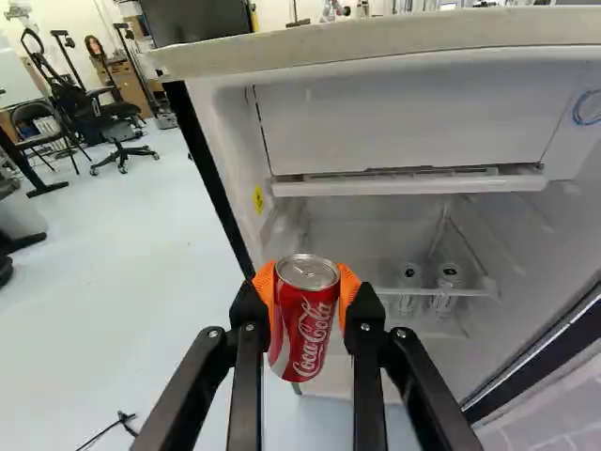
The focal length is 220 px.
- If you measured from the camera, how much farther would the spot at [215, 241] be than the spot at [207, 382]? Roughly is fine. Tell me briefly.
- About 1147 mm.
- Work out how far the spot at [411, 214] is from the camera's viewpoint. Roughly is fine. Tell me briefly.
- Roughly 623 mm from the viewpoint.
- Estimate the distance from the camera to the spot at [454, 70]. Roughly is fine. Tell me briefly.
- Estimated at 213 mm.
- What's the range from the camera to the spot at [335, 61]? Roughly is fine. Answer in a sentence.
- That's 153 mm.
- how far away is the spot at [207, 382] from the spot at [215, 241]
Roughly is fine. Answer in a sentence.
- I'd say 1243 mm.
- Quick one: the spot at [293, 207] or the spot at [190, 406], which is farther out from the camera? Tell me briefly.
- Looks like the spot at [293, 207].
